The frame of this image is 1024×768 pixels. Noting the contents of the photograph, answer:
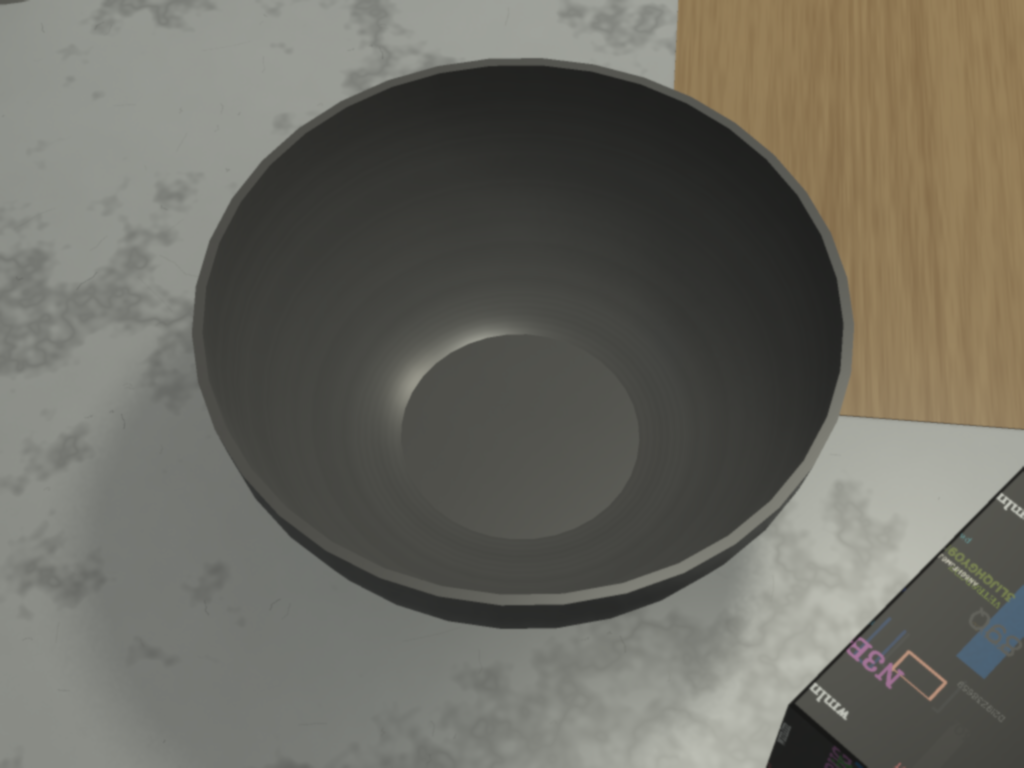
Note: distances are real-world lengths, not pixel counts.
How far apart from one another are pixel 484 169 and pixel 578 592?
0.174 m

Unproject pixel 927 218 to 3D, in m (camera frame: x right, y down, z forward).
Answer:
(0.143, -0.057, 0.633)

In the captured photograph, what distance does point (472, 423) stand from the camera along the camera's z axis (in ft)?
1.912

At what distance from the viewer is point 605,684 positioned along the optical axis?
54.1 cm

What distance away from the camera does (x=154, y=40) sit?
26.54 inches

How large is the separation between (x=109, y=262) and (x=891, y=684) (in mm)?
372

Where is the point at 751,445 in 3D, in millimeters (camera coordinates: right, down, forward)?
(72, 19, 554)

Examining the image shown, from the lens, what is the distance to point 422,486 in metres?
0.570

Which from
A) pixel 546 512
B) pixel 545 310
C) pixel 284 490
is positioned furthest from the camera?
pixel 545 310

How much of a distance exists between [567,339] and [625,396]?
0.028 metres

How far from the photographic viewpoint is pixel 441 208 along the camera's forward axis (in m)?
0.596

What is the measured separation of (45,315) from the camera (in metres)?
0.609

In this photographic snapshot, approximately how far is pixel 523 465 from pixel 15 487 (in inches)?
6.27

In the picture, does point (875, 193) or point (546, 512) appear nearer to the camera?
point (546, 512)

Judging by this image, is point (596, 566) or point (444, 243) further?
point (444, 243)

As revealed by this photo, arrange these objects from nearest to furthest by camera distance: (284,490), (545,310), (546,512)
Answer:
(284,490) < (546,512) < (545,310)

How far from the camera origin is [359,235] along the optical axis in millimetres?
586

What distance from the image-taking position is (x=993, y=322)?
61.0cm

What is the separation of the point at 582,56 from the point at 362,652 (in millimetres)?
247

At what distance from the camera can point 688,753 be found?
530 millimetres

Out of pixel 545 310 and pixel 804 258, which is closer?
pixel 804 258

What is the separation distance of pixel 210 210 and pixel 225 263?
100mm

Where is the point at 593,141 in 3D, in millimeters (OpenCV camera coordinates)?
(26, -78, 586)
